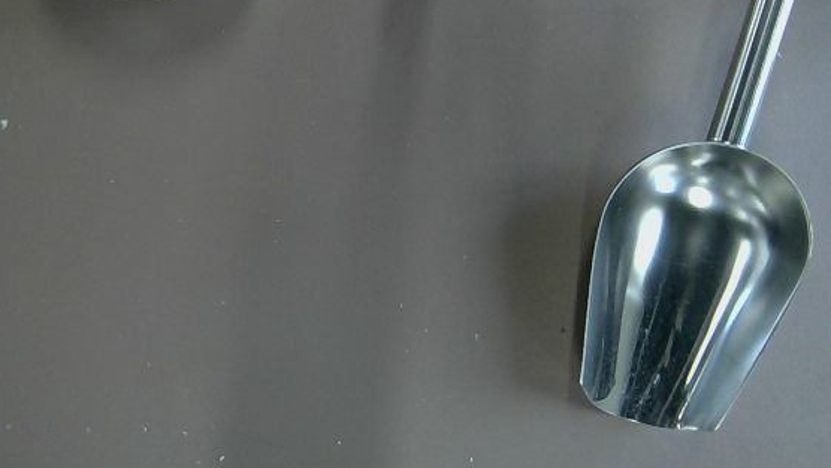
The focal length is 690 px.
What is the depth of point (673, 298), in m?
0.34
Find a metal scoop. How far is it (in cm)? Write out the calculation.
Pixel: (691, 275)
Edges: (641, 160), (811, 230)
Size in the image = √((811 - 641)² + (230 - 160)²) = 184 px
Real size ≈ 8.3 cm
Distance from the camera = focal length × real size / size in the image = 690 × 8.3 / 184 = 31.1 cm
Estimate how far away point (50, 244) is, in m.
0.40
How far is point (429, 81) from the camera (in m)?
0.39
